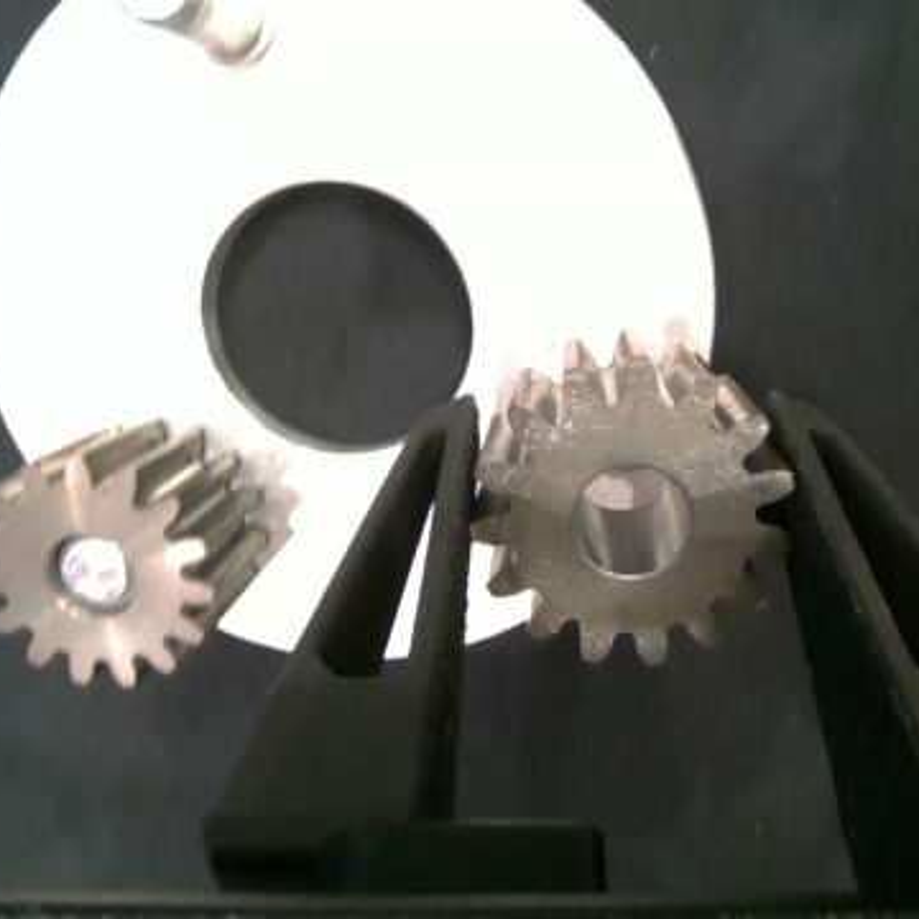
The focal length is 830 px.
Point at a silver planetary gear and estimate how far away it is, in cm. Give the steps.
Position in the image: (624, 560)
Edge pixels: (604, 657), (655, 360)
Span in the image = sqrt((655 - 604)**2 + (657 - 360)**2) = 301 px
Physical span ~ 4.1 cm
Distance from the camera = focal length * physical span / span in the image = 830 * 4.1 / 301 = 11.3 cm
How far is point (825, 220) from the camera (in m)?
0.150
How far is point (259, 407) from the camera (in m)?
0.163
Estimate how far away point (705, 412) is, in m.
0.102
